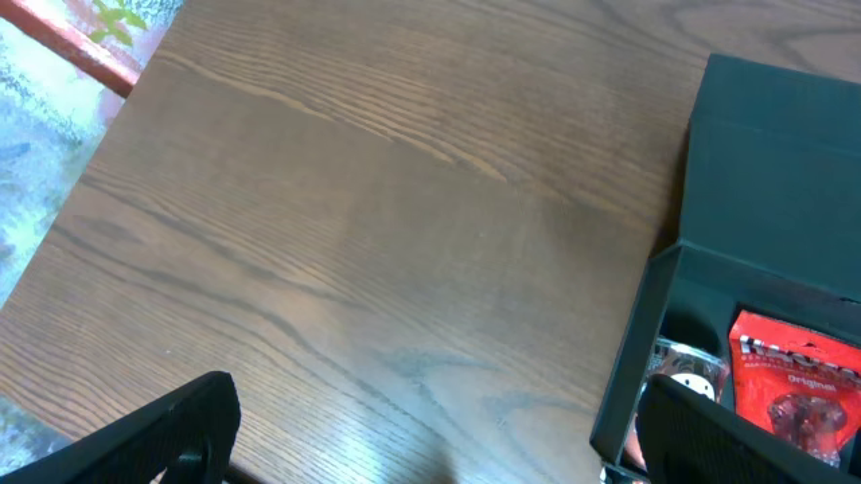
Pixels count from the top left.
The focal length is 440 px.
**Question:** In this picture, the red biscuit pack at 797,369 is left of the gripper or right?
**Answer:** right

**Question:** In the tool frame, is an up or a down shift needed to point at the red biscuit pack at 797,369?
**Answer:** down

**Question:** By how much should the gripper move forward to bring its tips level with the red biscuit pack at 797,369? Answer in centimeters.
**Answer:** 20.3

